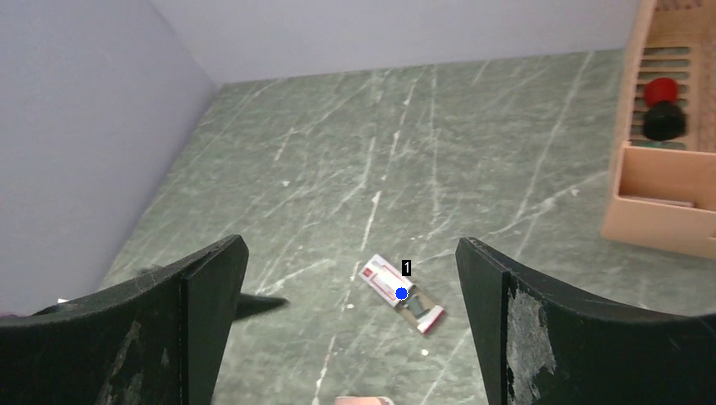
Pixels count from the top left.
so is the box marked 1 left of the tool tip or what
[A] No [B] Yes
A
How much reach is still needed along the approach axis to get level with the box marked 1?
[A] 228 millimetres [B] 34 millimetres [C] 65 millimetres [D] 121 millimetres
D
